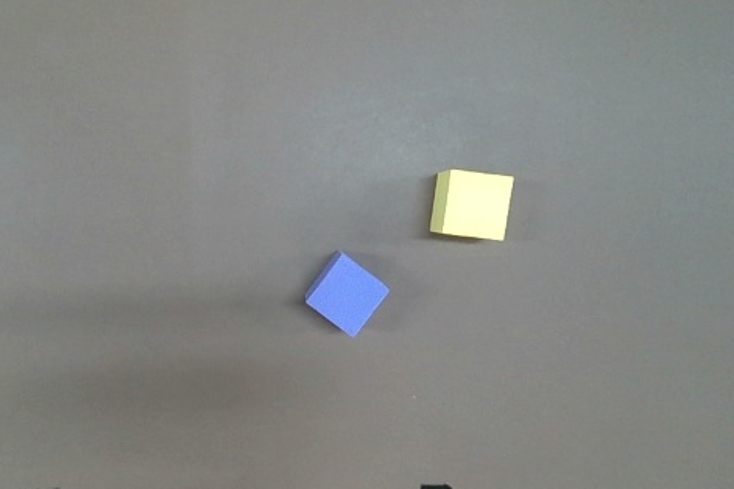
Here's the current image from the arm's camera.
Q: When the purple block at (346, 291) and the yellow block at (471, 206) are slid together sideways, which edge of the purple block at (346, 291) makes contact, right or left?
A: right
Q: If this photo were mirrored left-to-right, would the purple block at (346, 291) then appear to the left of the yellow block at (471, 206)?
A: no
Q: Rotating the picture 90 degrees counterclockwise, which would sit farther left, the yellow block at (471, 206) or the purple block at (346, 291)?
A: the yellow block
